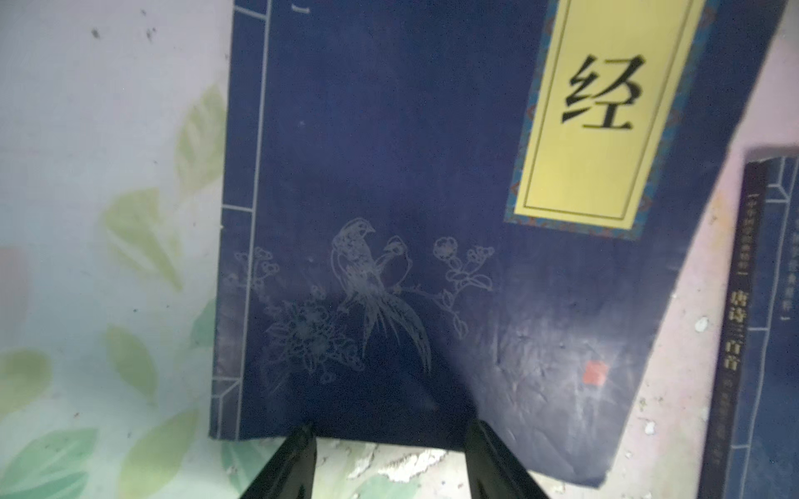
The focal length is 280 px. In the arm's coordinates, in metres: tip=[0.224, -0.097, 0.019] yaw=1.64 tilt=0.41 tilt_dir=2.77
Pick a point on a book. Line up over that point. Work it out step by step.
Book: pixel (450, 264)
Spot straight below the gripper: (388, 415)
Gap right in the picture ≈ 0.020 m
Gap up in the picture ≈ 0.051 m
Picture right, in the arm's axes = (cos(yaw), sin(yaw)) = (cos(1.64), sin(1.64)) = (-0.069, 0.998)
Picture up, in the arm's axes = (-sin(yaw), cos(yaw)) = (-0.998, -0.069)
Move = gap right · picture right + gap up · picture up = 0.020 · (-0.069, 0.998) + 0.051 · (-0.998, -0.069) = (-0.052, 0.016) m
New position = tip + move = (0.224, -0.097) + (-0.052, 0.016) = (0.172, -0.081) m
Distance to move = √((-0.052)² + 0.016²) = 0.054 m
Already lined up (within 0.02 m)? 0.054 ≥ 0.02, so no
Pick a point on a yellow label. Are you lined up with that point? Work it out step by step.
Yellow label: pixel (620, 45)
Spot straight below the gripper: (388, 415)
Gap right in the picture ≈ 0.063 m
Gap up in the picture ≈ 0.110 m
Picture right, in the arm's axes = (cos(yaw), sin(yaw)) = (cos(1.64), sin(1.64)) = (-0.069, 0.998)
Picture up, in the arm's axes = (-sin(yaw), cos(yaw)) = (-0.998, -0.069)
Move = gap right · picture right + gap up · picture up = 0.063 · (-0.069, 0.998) + 0.110 · (-0.998, -0.069) = (-0.114, 0.055) m
New position = tip + move = (0.224, -0.097) + (-0.114, 0.055) = (0.110, -0.042) m
Distance to move = √((-0.114)² + 0.055²) = 0.127 m
Lined up (within 0.02 m)? 0.127 ≥ 0.02, so no
